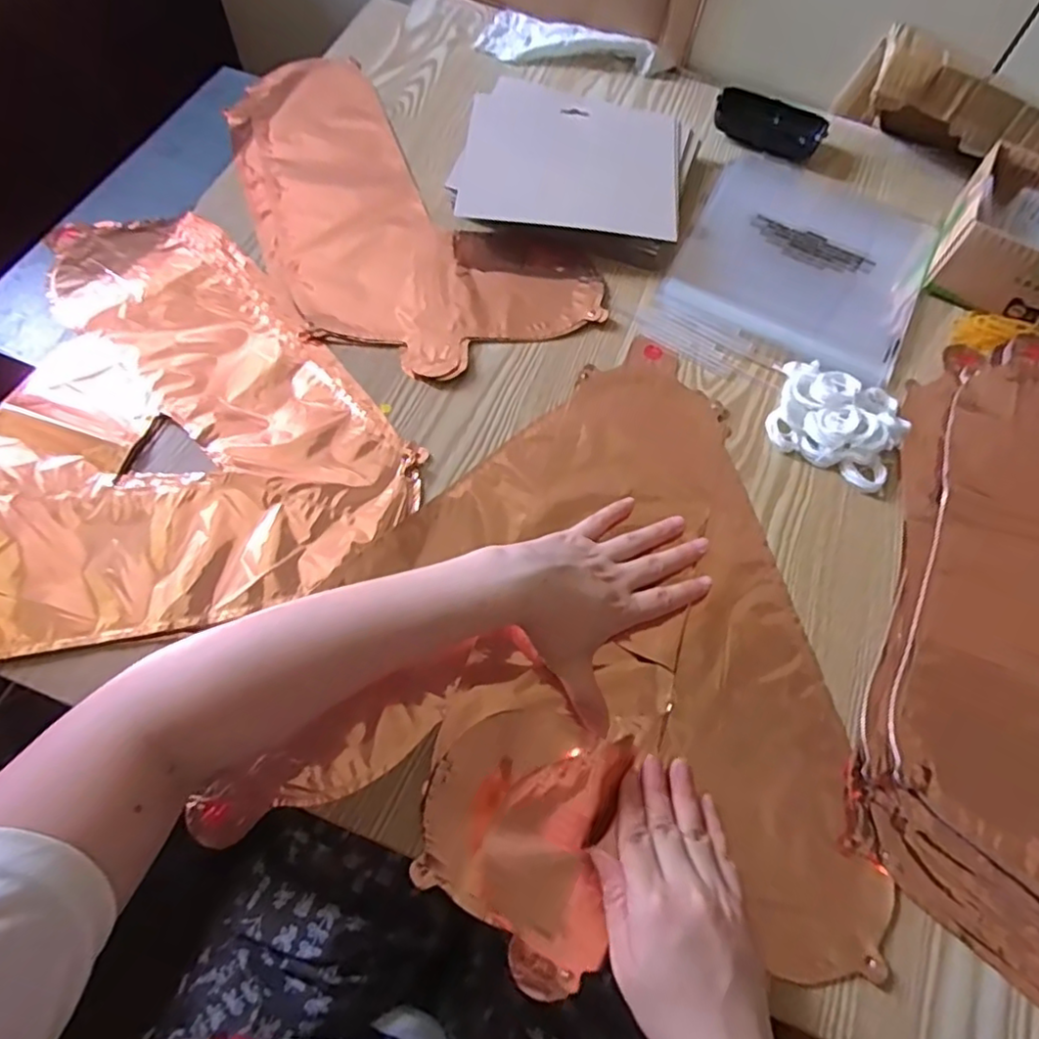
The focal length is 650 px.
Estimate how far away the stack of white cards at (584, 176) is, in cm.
60.1
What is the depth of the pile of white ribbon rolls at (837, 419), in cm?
51.0
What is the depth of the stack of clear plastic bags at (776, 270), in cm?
59.1
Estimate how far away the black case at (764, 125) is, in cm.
64.9
